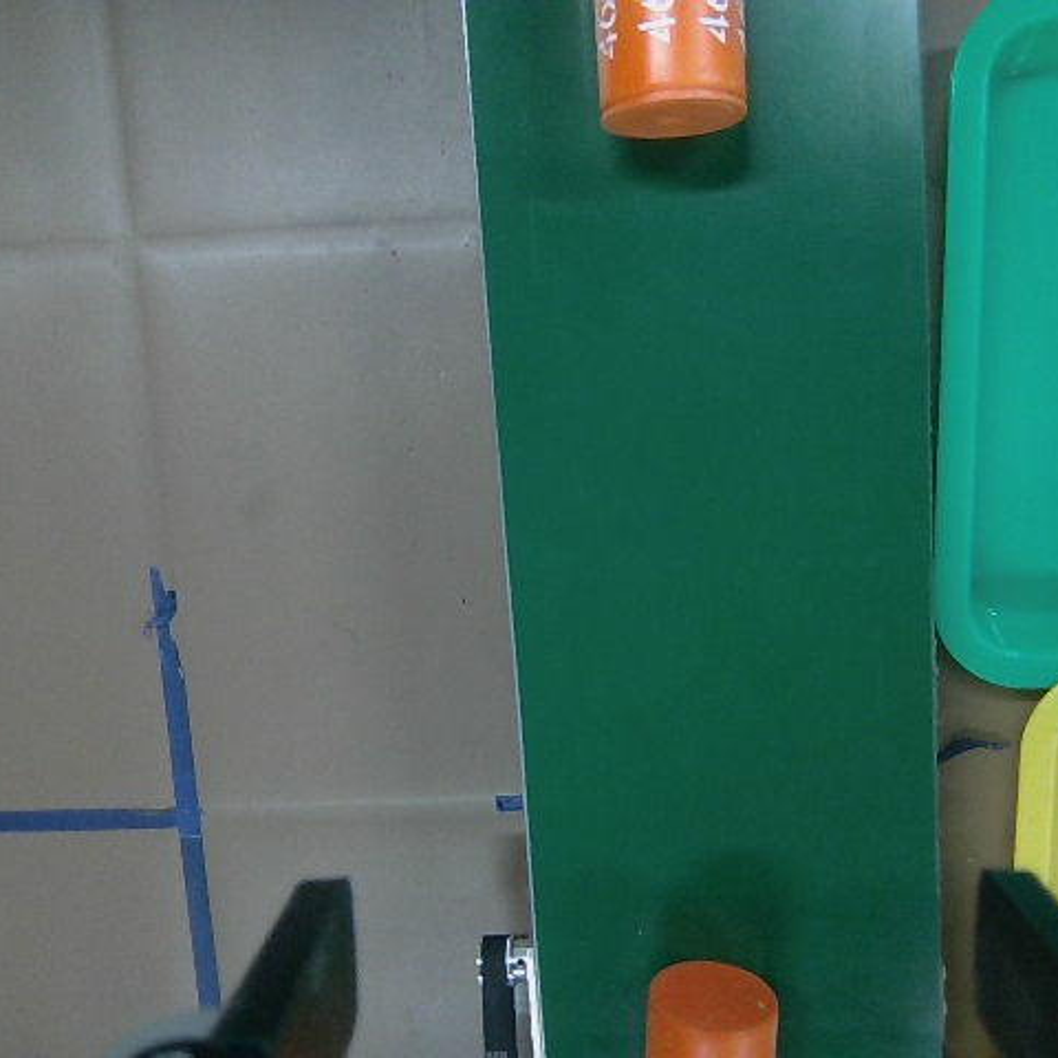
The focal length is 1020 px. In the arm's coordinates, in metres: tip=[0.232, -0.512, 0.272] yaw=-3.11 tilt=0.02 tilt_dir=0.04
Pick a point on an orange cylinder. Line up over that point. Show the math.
Orange cylinder: at (671, 54)
Going straight down, the gripper lands at: (634, 641)
Error right in the picture ≈ 0.013 m
Error up in the picture ≈ 0.185 m
Picture right, in the arm's axes = (cos(yaw), sin(yaw)) = (cos(-3.11), sin(-3.11)) = (-1.000, -0.032)
Picture up, in the arm's axes = (-sin(yaw), cos(yaw)) = (0.032, -1.000)
Move = error right × picture right + error up × picture up = 0.013 × (-1.000, -0.032) + 0.185 × (0.032, -1.000) = (-0.007, -0.185) m
New position = tip + move = (0.232, -0.512) + (-0.007, -0.185) = (0.225, -0.697) m
Length of the move = √((-0.007)² + (-0.185)²) = 0.185 m
Lined up before moving (within 0.02 m)? 0.185 ≥ 0.02, so no
